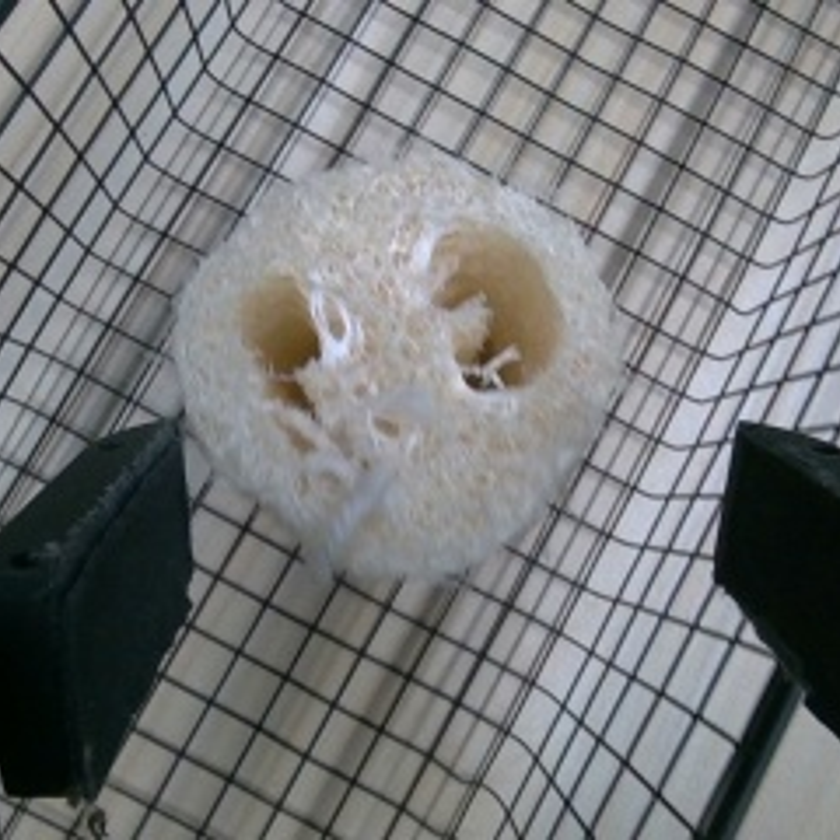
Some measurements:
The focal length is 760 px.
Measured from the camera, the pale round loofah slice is one hundred three millimetres away.
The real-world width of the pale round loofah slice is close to fifty-eight millimetres.
